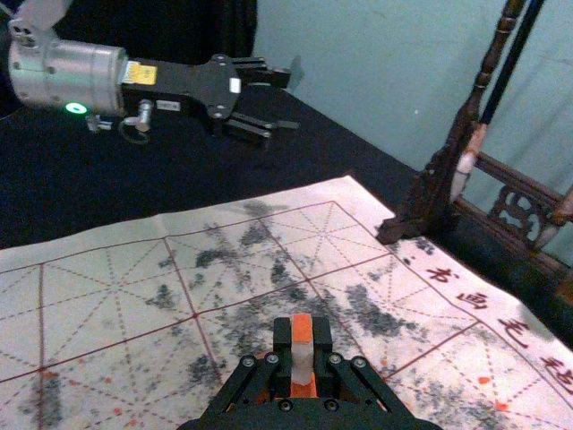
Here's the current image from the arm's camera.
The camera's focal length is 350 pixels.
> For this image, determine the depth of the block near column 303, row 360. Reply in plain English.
The block near column 303, row 360 sits about 14.2 centimeters away.
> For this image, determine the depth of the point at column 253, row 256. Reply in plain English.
The point at column 253, row 256 sits about 32.3 centimeters away.
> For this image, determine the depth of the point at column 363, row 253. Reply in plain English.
The point at column 363, row 253 sits about 34.1 centimeters away.
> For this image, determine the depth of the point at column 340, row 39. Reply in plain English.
The point at column 340, row 39 sits about 59.0 centimeters away.
